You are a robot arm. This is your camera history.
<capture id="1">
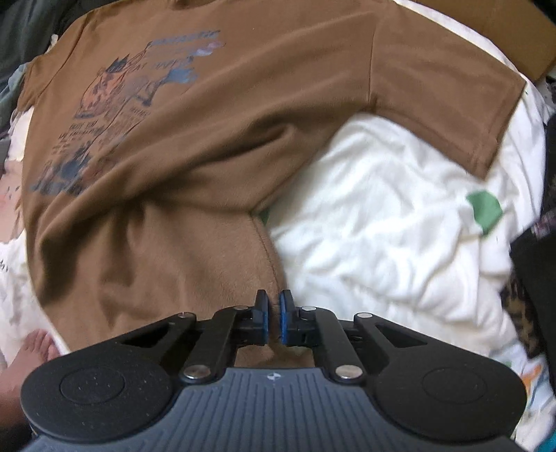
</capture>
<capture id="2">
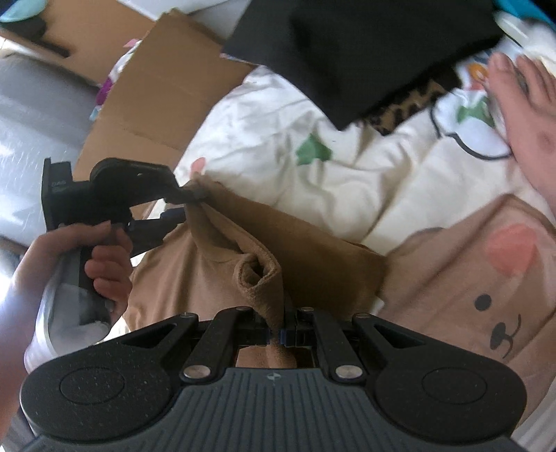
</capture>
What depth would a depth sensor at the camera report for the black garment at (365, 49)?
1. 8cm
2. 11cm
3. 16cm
3
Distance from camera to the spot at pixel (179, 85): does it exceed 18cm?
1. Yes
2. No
1
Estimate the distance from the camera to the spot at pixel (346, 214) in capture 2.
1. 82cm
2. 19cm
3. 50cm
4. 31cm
2
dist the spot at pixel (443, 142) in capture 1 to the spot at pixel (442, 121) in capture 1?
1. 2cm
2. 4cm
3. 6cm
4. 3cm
1
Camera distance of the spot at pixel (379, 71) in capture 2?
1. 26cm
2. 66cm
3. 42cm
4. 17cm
4
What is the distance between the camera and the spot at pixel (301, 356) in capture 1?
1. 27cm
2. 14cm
2
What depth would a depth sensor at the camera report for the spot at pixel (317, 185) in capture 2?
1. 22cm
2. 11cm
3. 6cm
1
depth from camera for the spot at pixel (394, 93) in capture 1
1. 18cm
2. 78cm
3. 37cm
1
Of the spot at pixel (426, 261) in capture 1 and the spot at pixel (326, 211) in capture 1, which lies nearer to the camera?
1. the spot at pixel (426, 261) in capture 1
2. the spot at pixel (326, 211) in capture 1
1
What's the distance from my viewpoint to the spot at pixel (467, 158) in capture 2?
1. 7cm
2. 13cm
2
